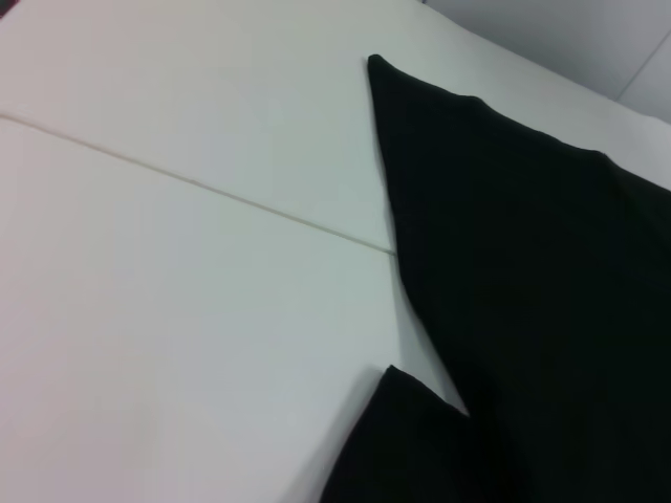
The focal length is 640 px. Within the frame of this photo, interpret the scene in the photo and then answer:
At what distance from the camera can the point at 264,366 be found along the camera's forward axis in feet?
0.900

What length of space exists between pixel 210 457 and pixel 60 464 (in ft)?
0.165

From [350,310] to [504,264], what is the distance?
5.61 inches

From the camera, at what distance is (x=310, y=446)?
10.01 inches

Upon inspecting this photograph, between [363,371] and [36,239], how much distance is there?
154 mm

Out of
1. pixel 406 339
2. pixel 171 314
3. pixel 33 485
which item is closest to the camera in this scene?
pixel 33 485

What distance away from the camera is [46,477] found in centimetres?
20.2

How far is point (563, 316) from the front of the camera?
0.404m

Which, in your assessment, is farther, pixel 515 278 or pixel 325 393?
pixel 515 278

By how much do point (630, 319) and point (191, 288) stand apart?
0.311 m

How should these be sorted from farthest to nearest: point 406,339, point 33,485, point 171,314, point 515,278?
point 515,278 > point 406,339 > point 171,314 > point 33,485

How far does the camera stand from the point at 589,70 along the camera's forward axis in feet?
3.169

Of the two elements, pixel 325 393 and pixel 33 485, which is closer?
pixel 33 485

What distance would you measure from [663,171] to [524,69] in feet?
0.697

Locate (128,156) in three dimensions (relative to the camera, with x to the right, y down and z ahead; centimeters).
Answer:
(-10.6, -5.2, 33.9)

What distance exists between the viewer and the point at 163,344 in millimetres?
260

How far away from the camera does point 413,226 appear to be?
0.410 meters

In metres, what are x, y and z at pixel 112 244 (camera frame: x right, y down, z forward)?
(-0.097, -0.005, 0.289)

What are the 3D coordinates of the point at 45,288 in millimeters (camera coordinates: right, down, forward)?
(-112, 13, 255)

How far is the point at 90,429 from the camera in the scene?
0.220m

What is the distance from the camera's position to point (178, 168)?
0.350 meters

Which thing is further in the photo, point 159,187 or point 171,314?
point 159,187

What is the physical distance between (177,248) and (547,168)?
39.7 centimetres
